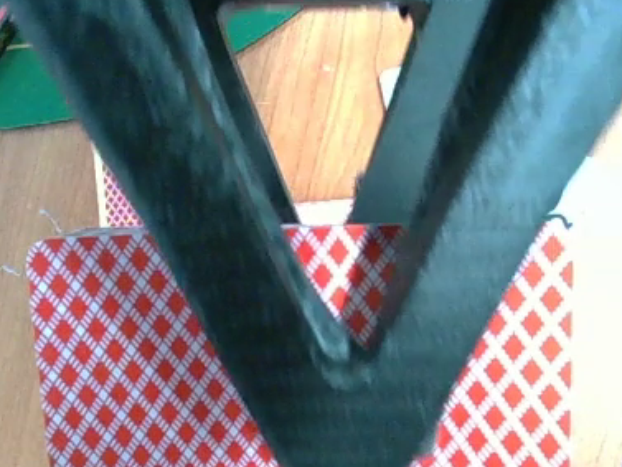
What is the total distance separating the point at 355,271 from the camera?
0.07 meters

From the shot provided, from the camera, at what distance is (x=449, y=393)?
0.07 m

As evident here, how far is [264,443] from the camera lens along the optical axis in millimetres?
73

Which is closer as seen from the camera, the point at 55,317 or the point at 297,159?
the point at 55,317

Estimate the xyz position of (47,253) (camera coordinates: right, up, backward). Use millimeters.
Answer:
(-31, -2, -75)

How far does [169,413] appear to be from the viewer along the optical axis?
2.93 inches

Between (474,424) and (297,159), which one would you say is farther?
(297,159)

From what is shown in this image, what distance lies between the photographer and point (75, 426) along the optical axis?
2.97 inches

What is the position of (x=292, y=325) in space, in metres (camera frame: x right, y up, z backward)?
(-0.002, -0.009, -0.064)

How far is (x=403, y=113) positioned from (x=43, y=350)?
71 mm

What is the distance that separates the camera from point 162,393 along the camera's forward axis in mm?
75

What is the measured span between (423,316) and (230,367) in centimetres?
2.0

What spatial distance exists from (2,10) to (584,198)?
253 mm

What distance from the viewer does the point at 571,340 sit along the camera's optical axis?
6.9 centimetres

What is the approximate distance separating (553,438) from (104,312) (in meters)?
0.05

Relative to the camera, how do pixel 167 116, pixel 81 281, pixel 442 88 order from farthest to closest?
1. pixel 442 88
2. pixel 81 281
3. pixel 167 116

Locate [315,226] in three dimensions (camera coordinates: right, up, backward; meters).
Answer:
(0.001, 0.001, -0.073)

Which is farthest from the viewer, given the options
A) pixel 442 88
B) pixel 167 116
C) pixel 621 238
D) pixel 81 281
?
pixel 621 238

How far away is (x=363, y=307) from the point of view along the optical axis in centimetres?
7.3

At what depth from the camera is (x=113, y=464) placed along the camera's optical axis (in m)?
0.08

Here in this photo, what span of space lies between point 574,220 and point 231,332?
0.21 meters

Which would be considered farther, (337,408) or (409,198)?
(409,198)
